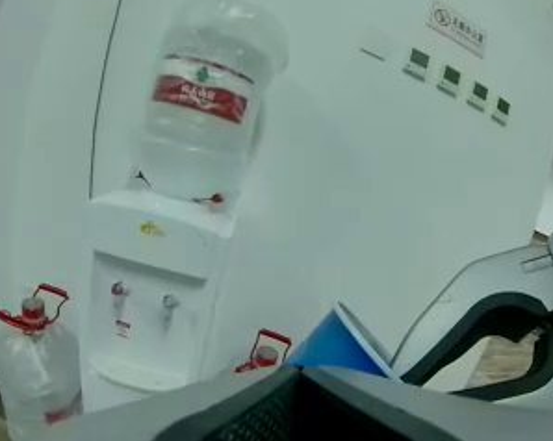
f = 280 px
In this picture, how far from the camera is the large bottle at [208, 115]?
518 mm.
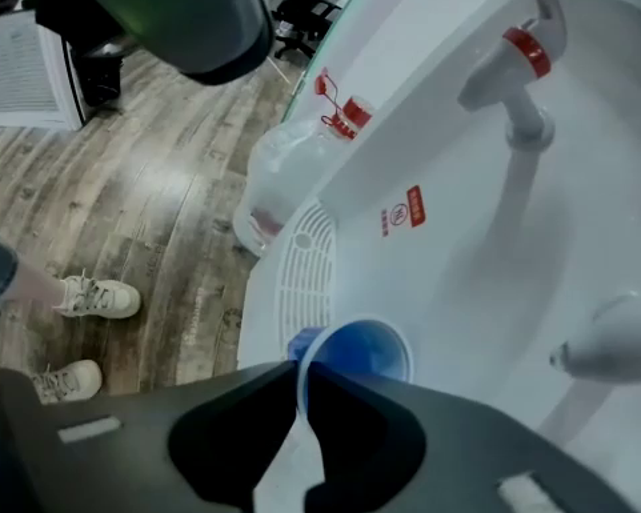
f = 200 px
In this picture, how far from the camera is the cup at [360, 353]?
125 mm.
